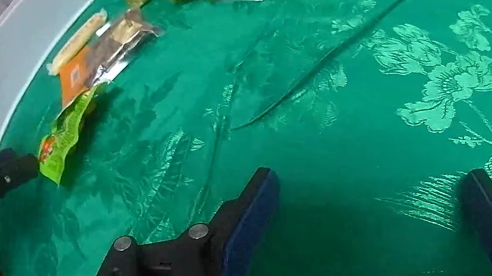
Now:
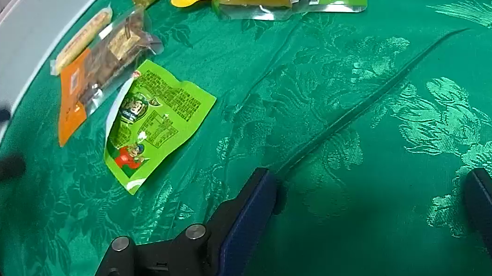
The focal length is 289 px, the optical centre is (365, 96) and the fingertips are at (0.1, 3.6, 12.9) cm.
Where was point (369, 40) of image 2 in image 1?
[343, 4]
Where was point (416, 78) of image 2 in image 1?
[384, 25]
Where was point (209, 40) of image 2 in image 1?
[206, 21]
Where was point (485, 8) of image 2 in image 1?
out of view
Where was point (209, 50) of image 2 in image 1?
[207, 28]
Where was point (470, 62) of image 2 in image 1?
[428, 12]
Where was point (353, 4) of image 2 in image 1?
out of view
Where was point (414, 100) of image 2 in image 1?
[384, 38]
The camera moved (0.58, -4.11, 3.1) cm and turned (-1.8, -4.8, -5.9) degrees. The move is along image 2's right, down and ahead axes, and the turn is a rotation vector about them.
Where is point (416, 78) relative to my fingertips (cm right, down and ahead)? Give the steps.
In image 1: (384, 25)
Lens distortion: small
Corrected for the turn = (384, 25) rotated by (1.8, 4.8, 5.9) degrees = (417, 18)
Disparity in y = 18 - 78 = -60 px
Pixels from centre = 18 - 96 = -78 px
Depth = (focal length * move down - pixels from centre * move ahead) / disparity = (289 * (-4.11) - (-78) * 3.1) / (-60) = (-1187.79 - (-241.8)) / (-60) = -945.99 / (-60) = 15.8 cm
Right of the camera = (x - centre x) * depth / focal length = (416 - 365) * 15.8 / 289 = 2.8 cm
Down from the camera = (y - centre y) * depth / focal length = (78 - 96) * 15.8 / 289 = -1.0 cm
Offset = (right, down, depth) - fingertips = (2.8, -1.0, 15.8) - (0.1, 3.6, 12.9) = (2.7, -4.6, 2.9) cm
Would closing now pinch that exact spot? no
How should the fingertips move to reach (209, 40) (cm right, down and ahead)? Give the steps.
In image 1: (206, 21)
Lens distortion: too large to triangulate
Depth: about 18.4 cm
Right of the camera: about -11.3 cm
Down from the camera: about -4.0 cm
Offset = (right, down, depth) - fingertips = (-11.3, -4.0, 18.4) - (0.1, 3.6, 12.9) = (-11.4, -7.6, 5.5) cm
Would closing now pinch that exact spot? no
